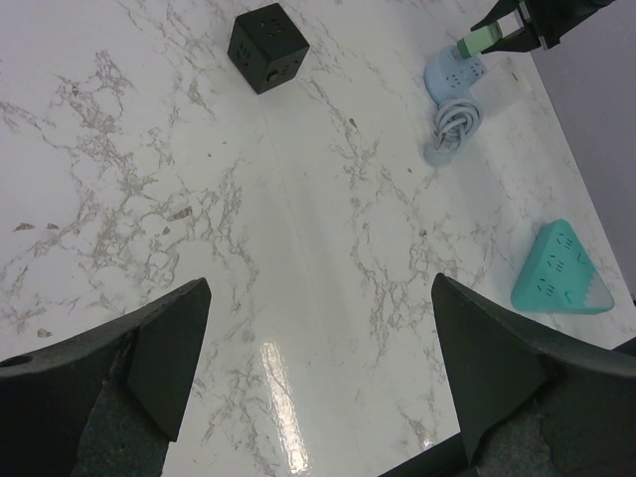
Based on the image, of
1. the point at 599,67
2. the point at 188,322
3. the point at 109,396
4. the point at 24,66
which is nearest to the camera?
the point at 109,396

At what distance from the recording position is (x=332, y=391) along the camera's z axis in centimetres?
38.9

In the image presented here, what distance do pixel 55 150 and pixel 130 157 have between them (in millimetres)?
62

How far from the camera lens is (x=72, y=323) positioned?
1.052 feet

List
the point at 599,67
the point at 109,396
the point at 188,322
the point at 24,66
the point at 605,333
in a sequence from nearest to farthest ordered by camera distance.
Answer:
1. the point at 109,396
2. the point at 188,322
3. the point at 24,66
4. the point at 605,333
5. the point at 599,67

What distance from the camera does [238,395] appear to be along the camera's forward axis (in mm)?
355

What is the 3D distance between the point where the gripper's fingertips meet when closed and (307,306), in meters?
0.258

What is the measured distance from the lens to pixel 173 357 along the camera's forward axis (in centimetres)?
11.7

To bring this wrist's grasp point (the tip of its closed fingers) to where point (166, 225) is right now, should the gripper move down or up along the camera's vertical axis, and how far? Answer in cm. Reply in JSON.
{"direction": "up", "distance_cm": 3.3}

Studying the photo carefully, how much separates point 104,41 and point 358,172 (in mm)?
302

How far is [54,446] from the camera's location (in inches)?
2.70

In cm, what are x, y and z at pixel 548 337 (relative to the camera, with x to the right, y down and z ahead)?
(5.0, 2.2, 8.6)

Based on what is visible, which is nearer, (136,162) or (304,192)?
(136,162)

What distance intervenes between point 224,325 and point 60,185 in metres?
0.193

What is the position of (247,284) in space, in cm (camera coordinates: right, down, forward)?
(-7.5, 4.4, 38.5)

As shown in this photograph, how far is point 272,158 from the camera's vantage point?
16.98 inches

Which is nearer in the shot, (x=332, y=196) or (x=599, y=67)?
(x=332, y=196)

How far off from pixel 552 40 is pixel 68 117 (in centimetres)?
51.8

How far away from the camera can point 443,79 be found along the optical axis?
1.737 feet

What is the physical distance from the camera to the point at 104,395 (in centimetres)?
8.2

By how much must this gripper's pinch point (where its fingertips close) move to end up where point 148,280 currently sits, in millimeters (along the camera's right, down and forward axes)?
(-157, 19, 202)

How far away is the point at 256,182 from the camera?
1.367 ft

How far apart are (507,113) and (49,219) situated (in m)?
0.621

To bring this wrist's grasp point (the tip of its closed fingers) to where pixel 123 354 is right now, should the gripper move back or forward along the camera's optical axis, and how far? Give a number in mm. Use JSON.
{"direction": "back", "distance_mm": 60}

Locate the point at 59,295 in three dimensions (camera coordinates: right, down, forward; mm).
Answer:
(-221, 47, 322)

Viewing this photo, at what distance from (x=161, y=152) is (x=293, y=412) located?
285 millimetres

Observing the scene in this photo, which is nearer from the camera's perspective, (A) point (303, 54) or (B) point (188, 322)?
(B) point (188, 322)
